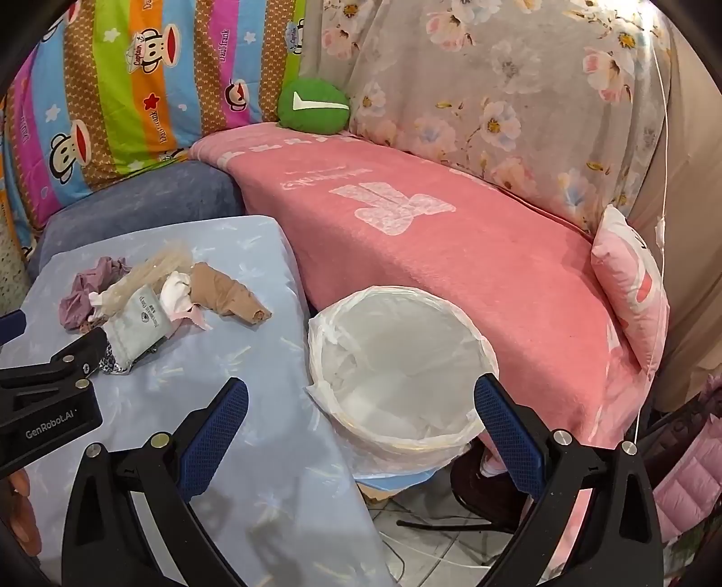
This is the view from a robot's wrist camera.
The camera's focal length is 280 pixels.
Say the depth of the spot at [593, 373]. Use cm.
33 cm.

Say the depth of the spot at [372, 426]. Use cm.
43 cm.

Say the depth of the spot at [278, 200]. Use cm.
60 cm.

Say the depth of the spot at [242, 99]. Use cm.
88 cm.

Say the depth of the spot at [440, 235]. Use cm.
53 cm.

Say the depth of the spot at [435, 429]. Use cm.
42 cm.

